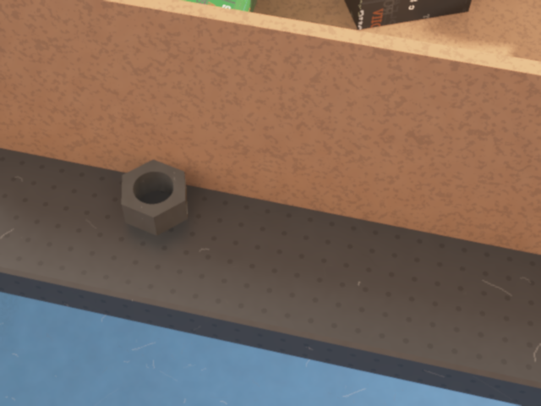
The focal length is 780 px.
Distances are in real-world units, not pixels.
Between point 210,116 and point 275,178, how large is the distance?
5.1 cm

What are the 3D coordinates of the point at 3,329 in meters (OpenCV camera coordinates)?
(-0.407, 0.193, 1.186)

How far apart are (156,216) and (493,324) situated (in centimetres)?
17.2

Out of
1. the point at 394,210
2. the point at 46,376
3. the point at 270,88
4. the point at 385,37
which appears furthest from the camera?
the point at 46,376

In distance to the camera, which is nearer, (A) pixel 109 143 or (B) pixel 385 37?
(B) pixel 385 37

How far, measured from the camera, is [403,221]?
0.402m

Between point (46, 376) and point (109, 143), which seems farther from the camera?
point (46, 376)

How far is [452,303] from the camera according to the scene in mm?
381

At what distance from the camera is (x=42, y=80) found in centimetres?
37.7

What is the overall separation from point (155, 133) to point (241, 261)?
0.078m

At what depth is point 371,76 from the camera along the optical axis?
325 millimetres

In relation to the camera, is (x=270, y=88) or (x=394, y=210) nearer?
(x=270, y=88)

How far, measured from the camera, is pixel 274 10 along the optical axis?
49.8 cm

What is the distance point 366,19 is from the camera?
481 mm

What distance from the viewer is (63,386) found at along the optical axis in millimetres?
1136

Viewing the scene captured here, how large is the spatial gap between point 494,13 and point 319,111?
0.689 feet

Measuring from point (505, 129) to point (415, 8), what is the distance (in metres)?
0.177

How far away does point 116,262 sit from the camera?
15.38 inches

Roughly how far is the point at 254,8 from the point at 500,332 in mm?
256

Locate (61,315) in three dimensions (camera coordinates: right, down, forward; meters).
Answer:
(-0.323, 0.174, 1.201)

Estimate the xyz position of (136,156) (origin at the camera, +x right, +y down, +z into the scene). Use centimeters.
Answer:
(-7.1, -2.4, 41.0)

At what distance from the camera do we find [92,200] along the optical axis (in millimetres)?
412

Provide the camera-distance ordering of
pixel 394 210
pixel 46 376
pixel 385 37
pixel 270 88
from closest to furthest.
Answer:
pixel 385 37 < pixel 270 88 < pixel 394 210 < pixel 46 376
